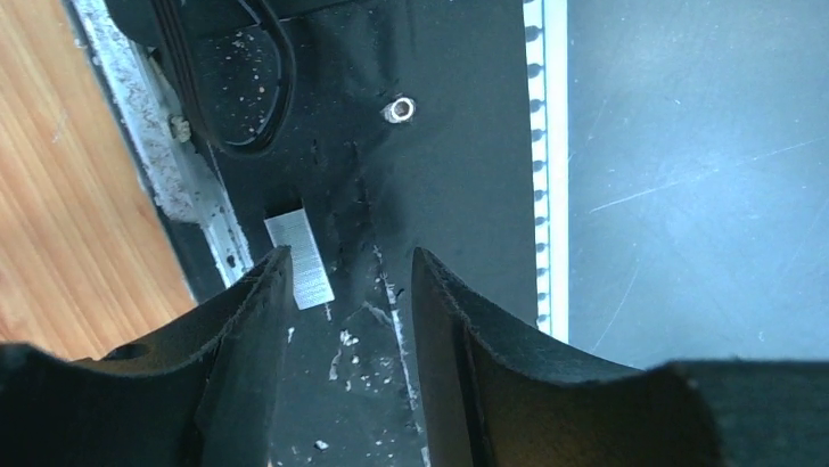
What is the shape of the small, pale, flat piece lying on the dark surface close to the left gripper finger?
It is a narrow rectangle.
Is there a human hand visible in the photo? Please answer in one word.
No
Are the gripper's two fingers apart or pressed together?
The two fingers are apart, with a gap between them.
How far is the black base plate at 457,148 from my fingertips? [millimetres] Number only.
46
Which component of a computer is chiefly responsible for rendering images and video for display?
The graphics processing unit
